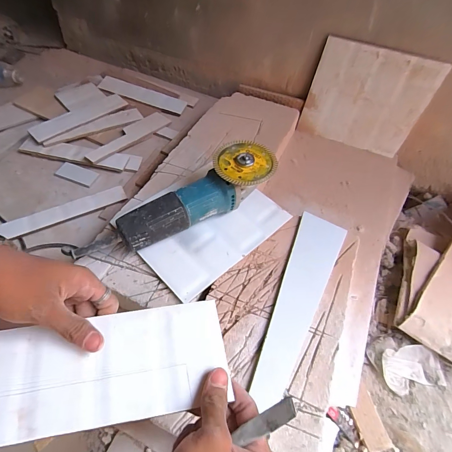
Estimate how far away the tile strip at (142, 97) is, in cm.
84.6
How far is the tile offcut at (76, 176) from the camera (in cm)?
68.4
